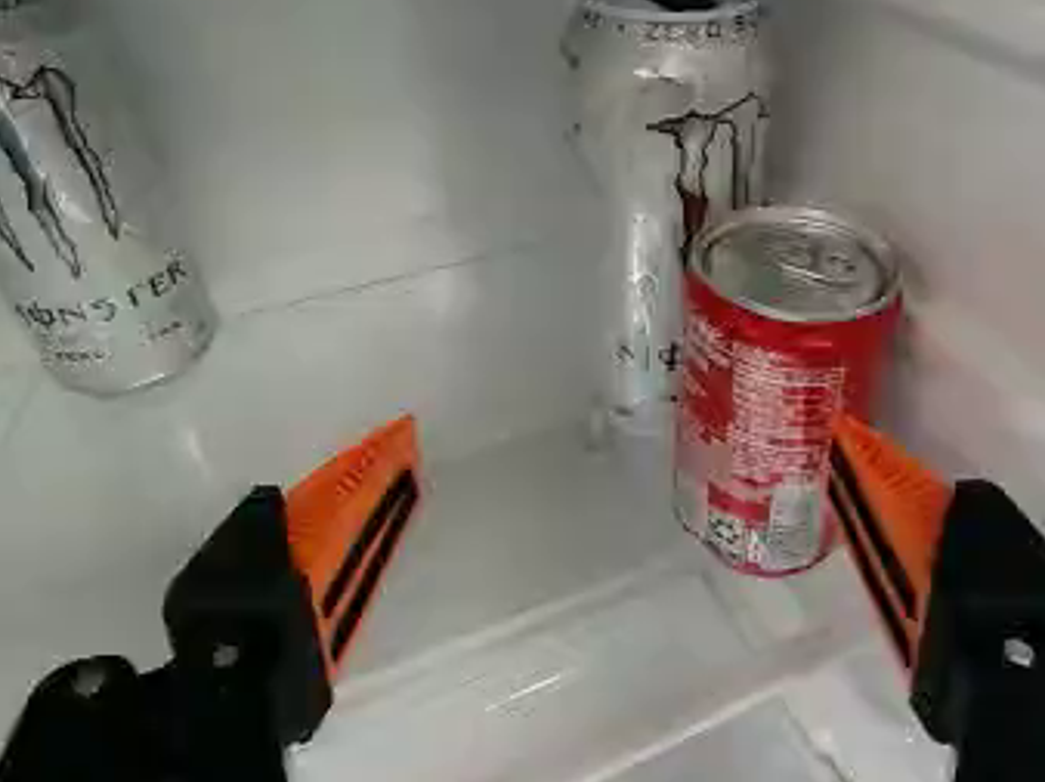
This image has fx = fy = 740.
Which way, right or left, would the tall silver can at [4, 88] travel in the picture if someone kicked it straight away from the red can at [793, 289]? Left.
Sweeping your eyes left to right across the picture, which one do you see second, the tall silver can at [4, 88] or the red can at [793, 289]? The red can.
